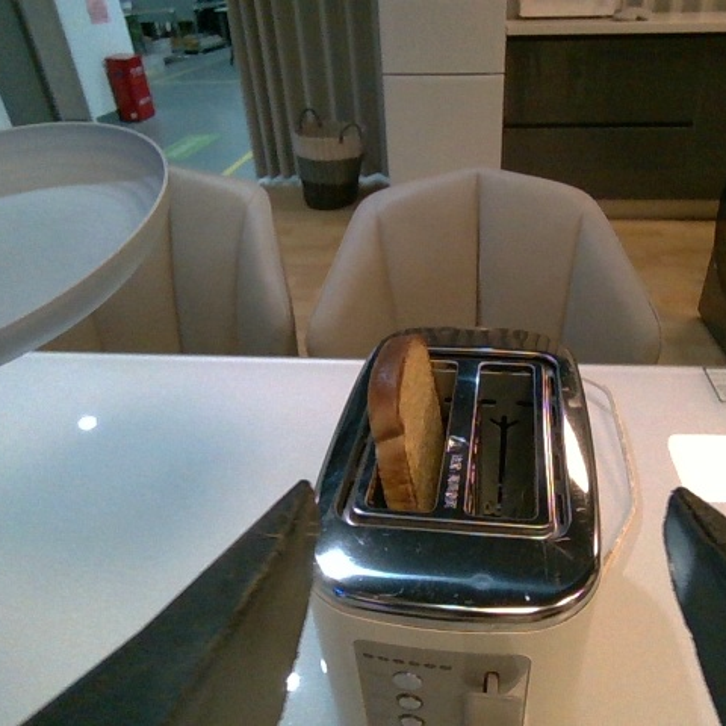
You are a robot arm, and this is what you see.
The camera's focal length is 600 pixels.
Operator: Which direction along the image's vertical axis must the gripper shift to point at the toaster?
1. down
2. up
Robot: 1
Operator: Does the end effector have to travel left to line up with the bread?
1. No
2. Yes
Robot: 2
Operator: How far should the hand move laterally to line up with the plate at <62, 203>?
1. right 21.5 centimeters
2. left 21.5 centimeters
Robot: 2
Operator: Which way, and how far, should the hand shift sideways to be centered on the toaster?
Robot: left 0.3 centimeters
